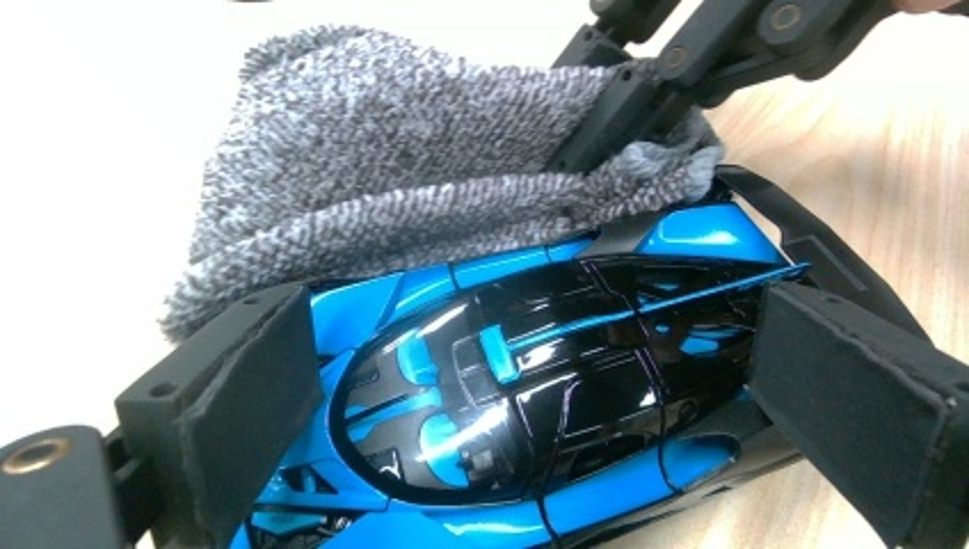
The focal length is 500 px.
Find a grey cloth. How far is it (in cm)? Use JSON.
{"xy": [375, 177], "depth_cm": 11.8}
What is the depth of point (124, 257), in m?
0.141
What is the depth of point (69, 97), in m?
0.182
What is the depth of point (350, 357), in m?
0.100
